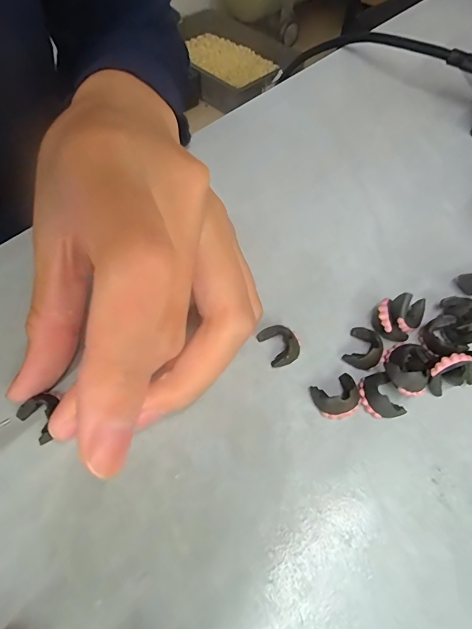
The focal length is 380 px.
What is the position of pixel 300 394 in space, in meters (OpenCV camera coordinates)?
(0.023, 0.028, 0.133)

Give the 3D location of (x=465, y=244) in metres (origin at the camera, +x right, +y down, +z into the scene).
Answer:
(0.104, -0.032, 0.171)

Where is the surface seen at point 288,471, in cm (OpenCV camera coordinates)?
(1.7, 5.0, 12.1)

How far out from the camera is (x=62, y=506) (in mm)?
115

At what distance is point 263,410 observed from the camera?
0.428 ft

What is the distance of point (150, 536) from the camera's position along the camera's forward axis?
0.112 meters

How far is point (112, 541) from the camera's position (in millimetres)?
111

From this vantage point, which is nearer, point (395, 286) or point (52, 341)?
point (52, 341)

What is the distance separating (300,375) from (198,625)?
0.257 feet

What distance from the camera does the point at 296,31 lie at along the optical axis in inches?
67.79

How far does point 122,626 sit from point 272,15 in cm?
219.5

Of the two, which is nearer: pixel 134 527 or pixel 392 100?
pixel 134 527

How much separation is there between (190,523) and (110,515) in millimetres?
24

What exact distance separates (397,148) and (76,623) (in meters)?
0.241

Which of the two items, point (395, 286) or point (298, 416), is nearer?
point (298, 416)

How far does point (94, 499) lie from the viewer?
0.380ft

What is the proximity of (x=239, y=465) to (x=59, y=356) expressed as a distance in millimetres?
69

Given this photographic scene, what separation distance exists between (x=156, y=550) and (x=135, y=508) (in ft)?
0.044

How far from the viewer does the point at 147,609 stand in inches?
4.02

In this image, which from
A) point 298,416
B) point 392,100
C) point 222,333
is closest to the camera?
point 222,333

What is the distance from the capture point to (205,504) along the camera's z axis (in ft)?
0.380

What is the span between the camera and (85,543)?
111 mm

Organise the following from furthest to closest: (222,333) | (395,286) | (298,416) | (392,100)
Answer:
1. (392,100)
2. (395,286)
3. (298,416)
4. (222,333)
